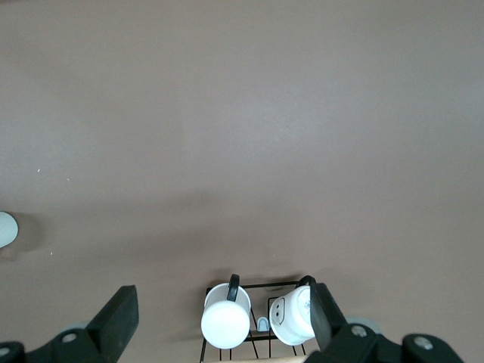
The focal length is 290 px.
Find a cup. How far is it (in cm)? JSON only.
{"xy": [225, 318], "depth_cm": 51.5}
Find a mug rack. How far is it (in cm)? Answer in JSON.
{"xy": [258, 338], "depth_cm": 65.1}
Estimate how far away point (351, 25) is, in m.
0.600
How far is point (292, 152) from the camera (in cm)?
63.0
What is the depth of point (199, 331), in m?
0.675
